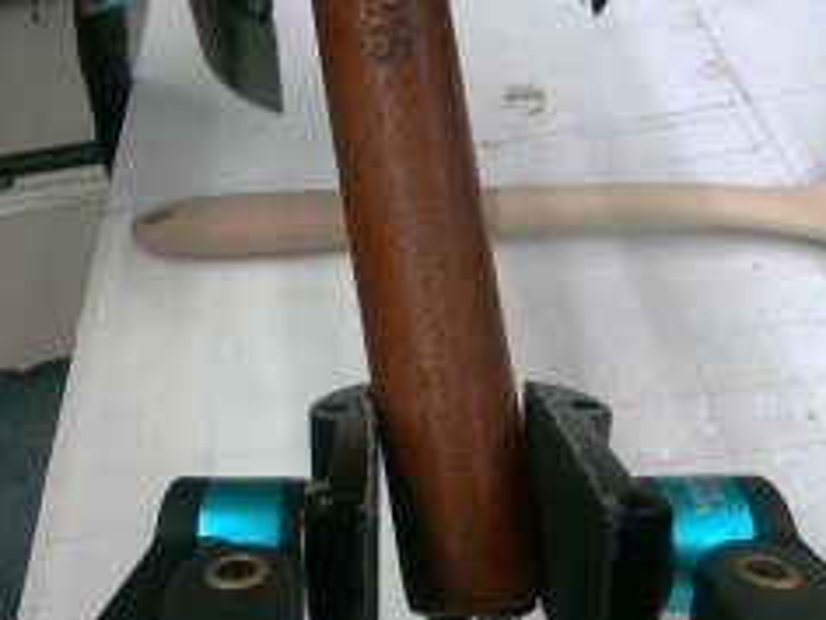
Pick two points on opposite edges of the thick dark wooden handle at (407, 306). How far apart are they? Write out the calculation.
True size ≈ 1.8 cm
Opposite edges: (360, 314), (495, 292)
Size in pixels = sqrt((495 - 360)^2 + (314 - 292)^2) = 137 px
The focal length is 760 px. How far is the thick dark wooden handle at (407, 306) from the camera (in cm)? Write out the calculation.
Distance = focal length * true size / size in pixels = 760 * 1.8 / 137 = 10.0 cm
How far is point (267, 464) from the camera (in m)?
0.219
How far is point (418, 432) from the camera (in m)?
0.097
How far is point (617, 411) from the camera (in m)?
0.211
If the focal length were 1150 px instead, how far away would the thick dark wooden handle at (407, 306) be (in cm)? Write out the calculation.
Distance = focal length * true size / size in pixels = 1150 * 1.8 / 137 = 15.1 cm
